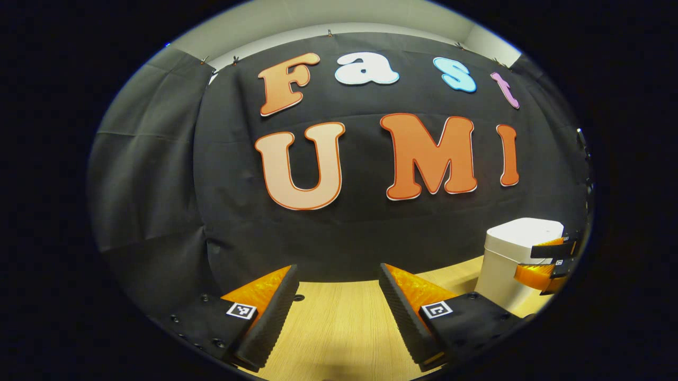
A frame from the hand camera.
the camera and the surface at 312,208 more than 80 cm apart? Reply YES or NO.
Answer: NO
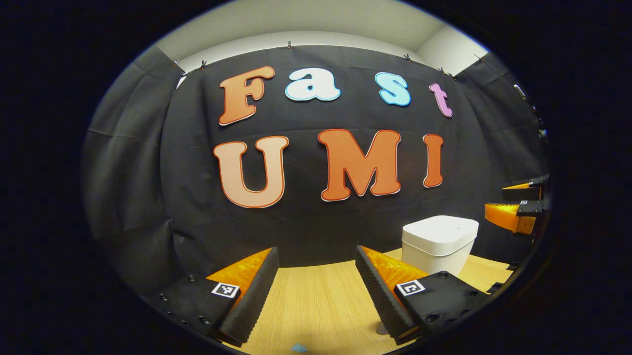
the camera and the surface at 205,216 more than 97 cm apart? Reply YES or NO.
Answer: NO
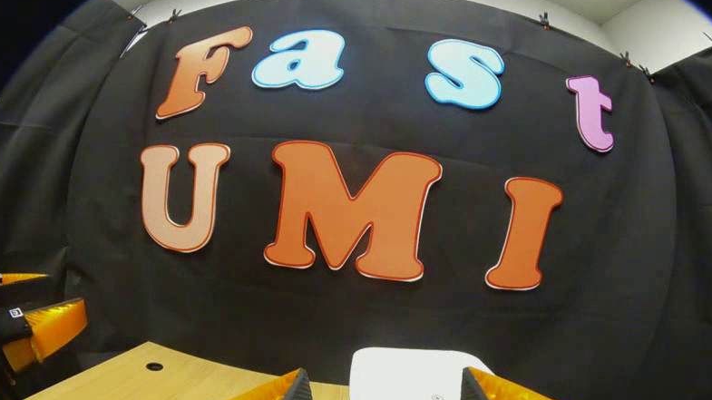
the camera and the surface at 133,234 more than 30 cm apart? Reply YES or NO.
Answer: YES
